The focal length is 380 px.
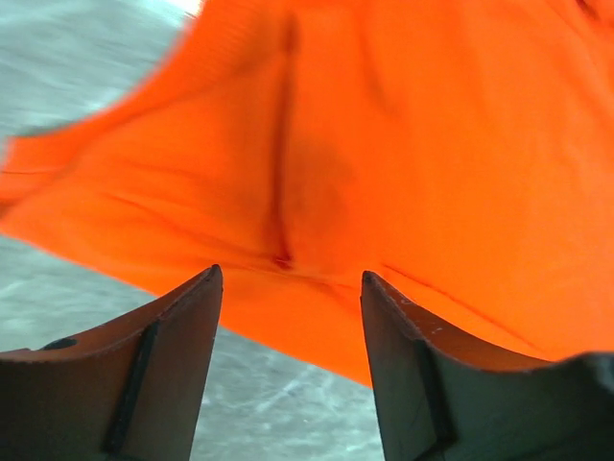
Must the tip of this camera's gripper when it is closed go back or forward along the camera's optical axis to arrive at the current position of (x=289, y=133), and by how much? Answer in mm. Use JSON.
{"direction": "forward", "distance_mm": 65}

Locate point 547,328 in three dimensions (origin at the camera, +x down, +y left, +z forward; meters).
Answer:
(0.090, -0.226, 0.347)

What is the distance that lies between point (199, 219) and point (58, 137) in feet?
0.28

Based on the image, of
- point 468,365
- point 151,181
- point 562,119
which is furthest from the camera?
point 562,119

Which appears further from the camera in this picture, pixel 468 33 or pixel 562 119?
pixel 562 119

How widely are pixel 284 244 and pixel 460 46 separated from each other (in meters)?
0.16

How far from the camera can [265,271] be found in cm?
25.1

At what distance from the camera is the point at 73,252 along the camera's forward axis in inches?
8.56

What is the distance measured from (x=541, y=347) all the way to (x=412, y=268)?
0.18 m

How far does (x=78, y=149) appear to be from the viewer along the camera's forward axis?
19.7 cm

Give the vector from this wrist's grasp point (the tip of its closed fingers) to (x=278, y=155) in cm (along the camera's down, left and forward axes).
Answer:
(-6.3, 1.0, 7.1)

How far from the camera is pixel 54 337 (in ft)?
0.80

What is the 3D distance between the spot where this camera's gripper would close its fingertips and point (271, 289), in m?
0.11

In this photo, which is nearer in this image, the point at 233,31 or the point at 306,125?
the point at 233,31

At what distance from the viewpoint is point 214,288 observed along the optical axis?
13.7cm

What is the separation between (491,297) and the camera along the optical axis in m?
0.31

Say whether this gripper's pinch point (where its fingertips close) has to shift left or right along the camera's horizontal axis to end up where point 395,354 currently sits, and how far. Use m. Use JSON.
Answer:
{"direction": "right", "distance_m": 0.028}

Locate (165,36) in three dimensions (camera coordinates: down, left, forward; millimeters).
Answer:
(-99, 71, 187)

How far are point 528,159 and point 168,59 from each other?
24.0cm

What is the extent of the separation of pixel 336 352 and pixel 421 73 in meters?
0.21

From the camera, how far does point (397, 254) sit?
0.894ft

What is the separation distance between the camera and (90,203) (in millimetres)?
206

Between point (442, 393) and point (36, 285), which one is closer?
point (442, 393)

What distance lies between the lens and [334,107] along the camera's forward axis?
0.21 metres

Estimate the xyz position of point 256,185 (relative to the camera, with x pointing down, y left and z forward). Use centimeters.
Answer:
(-2.8, 2.9, 22.5)

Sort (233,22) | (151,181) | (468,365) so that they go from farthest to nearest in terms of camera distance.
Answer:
(151,181) > (233,22) > (468,365)

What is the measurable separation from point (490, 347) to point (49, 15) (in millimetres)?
224
